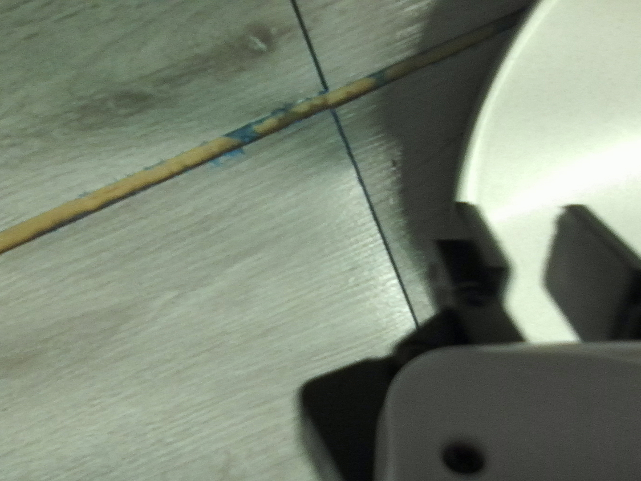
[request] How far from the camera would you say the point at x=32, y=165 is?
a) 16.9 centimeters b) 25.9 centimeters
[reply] a)
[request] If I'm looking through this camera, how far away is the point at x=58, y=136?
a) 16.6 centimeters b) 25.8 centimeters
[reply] a)
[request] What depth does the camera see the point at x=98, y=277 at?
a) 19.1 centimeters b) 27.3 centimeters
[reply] a)
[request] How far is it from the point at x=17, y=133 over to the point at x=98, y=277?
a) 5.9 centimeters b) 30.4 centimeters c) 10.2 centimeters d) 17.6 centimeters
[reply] a)
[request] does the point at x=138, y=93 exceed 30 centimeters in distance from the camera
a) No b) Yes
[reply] a)
